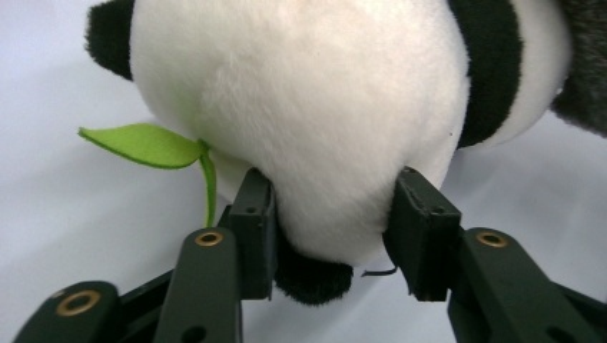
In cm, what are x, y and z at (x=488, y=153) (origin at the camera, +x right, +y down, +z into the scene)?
(15.5, -1.5, 25.8)

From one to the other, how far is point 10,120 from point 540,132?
1.330ft

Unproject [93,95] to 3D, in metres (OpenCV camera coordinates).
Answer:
(-0.113, -0.041, 0.166)

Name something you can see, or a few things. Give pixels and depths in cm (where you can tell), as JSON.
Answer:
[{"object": "white fur", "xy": [301, 107], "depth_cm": 7.6}, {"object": "green felt leaf", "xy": [145, 143]}]

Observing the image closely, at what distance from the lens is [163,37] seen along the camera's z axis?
8.1cm

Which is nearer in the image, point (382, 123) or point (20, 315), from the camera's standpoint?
point (382, 123)

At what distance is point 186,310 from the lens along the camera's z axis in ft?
0.165

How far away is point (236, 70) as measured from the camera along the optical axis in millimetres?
79

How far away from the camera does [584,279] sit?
0.218 meters

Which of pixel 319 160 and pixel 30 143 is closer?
pixel 319 160

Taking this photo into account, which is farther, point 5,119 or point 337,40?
point 5,119

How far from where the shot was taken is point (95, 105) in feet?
0.536

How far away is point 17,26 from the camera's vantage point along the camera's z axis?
0.564 feet

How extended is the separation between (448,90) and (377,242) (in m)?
0.064

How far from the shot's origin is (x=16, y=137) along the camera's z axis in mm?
142

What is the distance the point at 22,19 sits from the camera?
0.574 feet

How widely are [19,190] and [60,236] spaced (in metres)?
0.028
